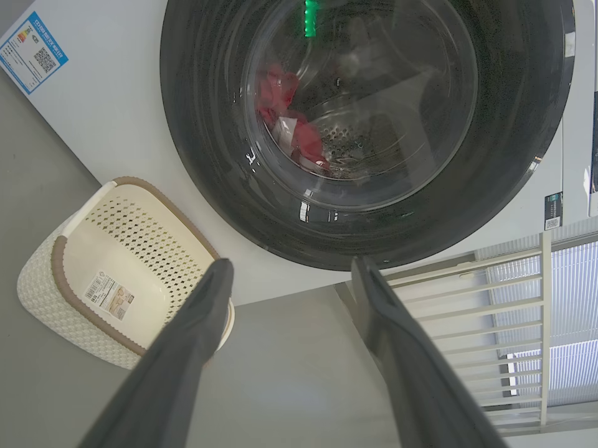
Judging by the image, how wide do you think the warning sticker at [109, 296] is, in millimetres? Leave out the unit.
46

